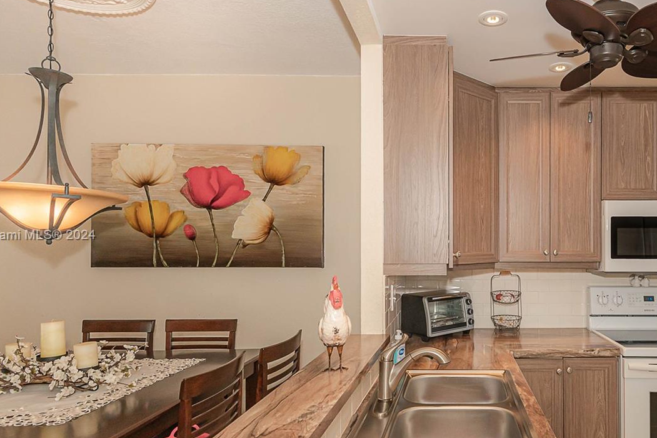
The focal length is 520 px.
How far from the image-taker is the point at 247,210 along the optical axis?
11.3ft

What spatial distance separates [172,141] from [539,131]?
2.36 meters

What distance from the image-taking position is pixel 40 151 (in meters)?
3.70

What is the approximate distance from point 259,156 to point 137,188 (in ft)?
2.66

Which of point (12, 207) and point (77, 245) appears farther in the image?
point (77, 245)

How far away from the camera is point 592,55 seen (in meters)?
1.58

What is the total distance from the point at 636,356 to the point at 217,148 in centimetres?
279

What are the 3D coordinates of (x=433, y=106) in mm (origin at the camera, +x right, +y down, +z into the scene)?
(498, -525, 2408)

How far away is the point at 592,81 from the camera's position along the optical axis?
2952mm

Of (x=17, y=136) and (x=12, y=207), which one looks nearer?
(x=12, y=207)

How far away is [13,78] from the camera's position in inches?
146

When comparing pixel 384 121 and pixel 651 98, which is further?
pixel 651 98

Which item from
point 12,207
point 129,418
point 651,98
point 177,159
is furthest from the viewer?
point 177,159

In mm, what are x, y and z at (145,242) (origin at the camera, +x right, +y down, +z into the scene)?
(-1157, 156, 3528)

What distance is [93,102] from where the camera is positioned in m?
3.66

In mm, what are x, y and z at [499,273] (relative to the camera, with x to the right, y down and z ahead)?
(1153, 369, 3369)

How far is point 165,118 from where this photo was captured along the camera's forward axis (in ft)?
11.8

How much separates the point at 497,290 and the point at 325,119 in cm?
161

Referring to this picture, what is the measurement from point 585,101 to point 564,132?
0.76ft

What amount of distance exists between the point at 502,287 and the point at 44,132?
126 inches

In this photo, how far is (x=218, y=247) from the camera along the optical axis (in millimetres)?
3487

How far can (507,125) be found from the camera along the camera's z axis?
3.08m

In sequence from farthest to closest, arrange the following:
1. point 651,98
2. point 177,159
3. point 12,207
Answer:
point 177,159 → point 651,98 → point 12,207
